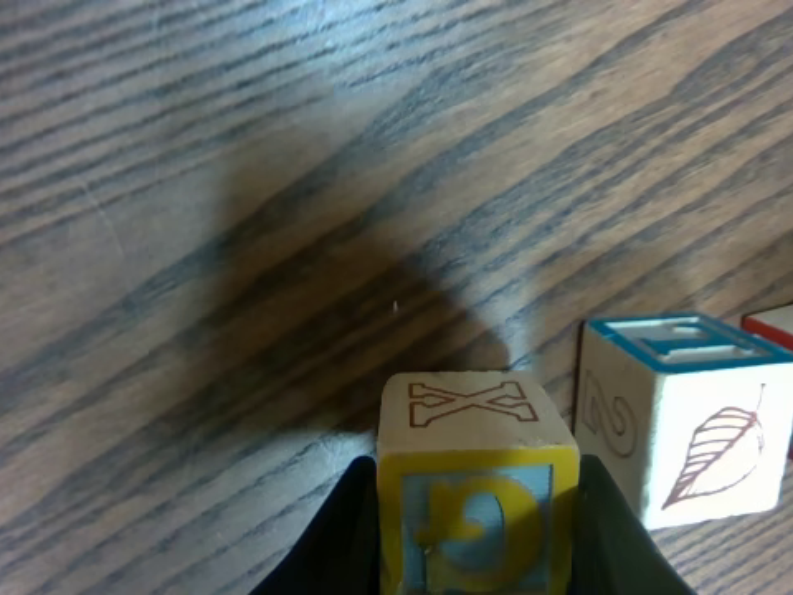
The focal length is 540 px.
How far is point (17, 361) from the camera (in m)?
0.091
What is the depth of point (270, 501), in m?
0.109
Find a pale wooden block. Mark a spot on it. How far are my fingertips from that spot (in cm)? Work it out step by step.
Where the fingertips would meet: at (462, 488), depth ≈ 9.5 cm
Pale wooden block: at (478, 455), depth ≈ 8.0 cm
Ahead = object depth - fingertip depth = 8.0 - 9.5 = -1.5 cm
Right of the fingertips ≈ 0.2 cm
Down from the fingertips ≈ -1.0 cm
Total distance = √(ahead² + right² + down²) = √((-1.5)² + 0.2² + (-1.0)²) = 1.8 cm
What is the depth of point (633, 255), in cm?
11.3
